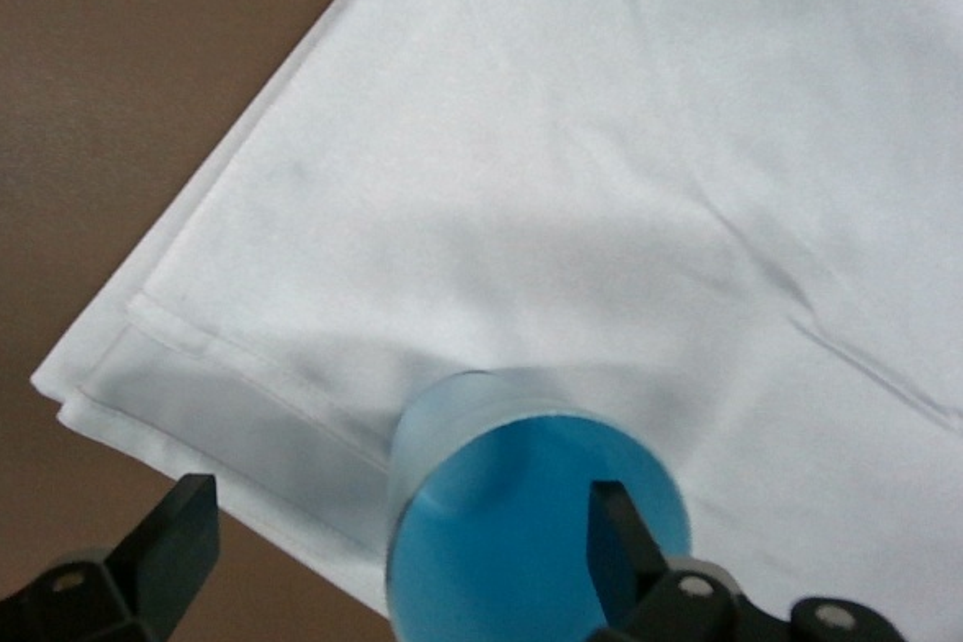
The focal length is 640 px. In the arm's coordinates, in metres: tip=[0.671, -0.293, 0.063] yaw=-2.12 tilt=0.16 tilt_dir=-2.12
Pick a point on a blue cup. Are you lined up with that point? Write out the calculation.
Blue cup: at (495, 459)
Going straight down, the gripper lands at: (403, 507)
Gap right in the picture ≈ 0.039 m
Gap up in the picture ≈ -0.014 m (as if seen from straight overhead; perspective puts the point's pixel above the landing spot)
Picture right, in the arm's axes = (cos(yaw), sin(yaw)) = (cos(-2.12), sin(-2.12)) = (-0.522, -0.853)
Picture up, in the arm's axes = (-sin(yaw), cos(yaw)) = (0.853, -0.522)
Move = gap right · picture right + gap up · picture up = 0.039 · (-0.522, -0.853) + (-0.014) · (0.853, -0.522) = (-0.032, -0.026) m
Goal = tip + move = (0.671, -0.293) + (-0.032, -0.026) = (0.639, -0.319) m
Distance to move = √((-0.032)² + (-0.026)²) = 0.041 m
Lined up (within 0.02 m)? 0.041 ≥ 0.02, so no
